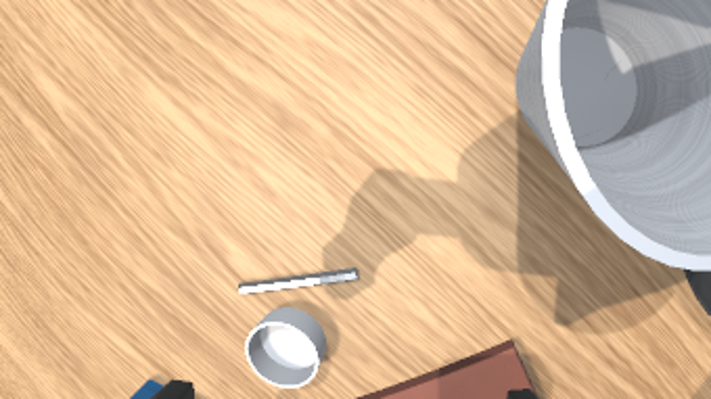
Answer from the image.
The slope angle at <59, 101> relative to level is 0 degrees.
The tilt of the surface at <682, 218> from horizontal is 84 degrees.
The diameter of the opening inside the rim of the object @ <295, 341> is 1.2 inches.
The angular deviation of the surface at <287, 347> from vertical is 90 degrees.
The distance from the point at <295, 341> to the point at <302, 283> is 1.2 inches.
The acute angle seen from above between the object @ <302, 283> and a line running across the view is 12 degrees.
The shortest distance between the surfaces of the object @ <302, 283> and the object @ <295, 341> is 0.4 inches.
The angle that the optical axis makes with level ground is 74 degrees.
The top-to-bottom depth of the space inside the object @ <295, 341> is 0.5 inches.
